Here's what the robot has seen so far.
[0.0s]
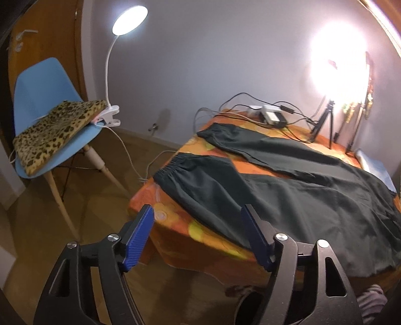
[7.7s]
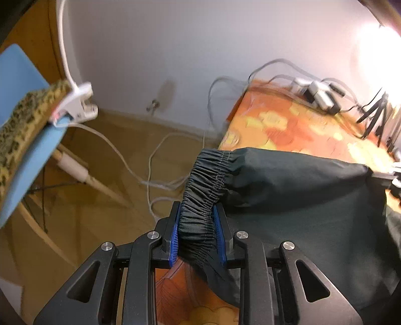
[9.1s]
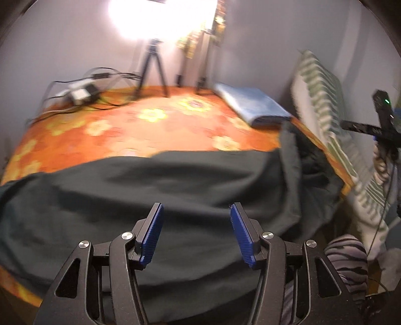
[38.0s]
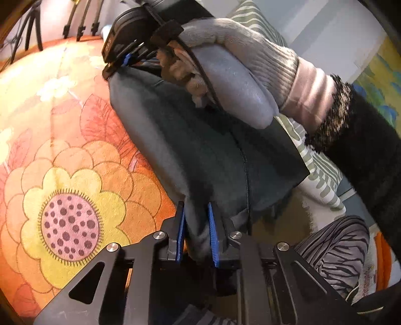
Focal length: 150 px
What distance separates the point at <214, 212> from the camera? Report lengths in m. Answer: That's 0.10 m.
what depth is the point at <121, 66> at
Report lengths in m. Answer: Approximately 0.17 m.
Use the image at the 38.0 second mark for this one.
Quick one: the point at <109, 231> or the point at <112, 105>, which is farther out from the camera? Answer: The point at <112, 105> is farther.
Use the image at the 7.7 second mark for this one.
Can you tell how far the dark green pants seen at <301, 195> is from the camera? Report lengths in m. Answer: Estimated at 0.13 m.
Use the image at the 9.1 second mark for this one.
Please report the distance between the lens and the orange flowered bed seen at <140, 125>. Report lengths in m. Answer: 0.33 m.
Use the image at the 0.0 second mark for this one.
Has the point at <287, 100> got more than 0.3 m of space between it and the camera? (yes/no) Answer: yes
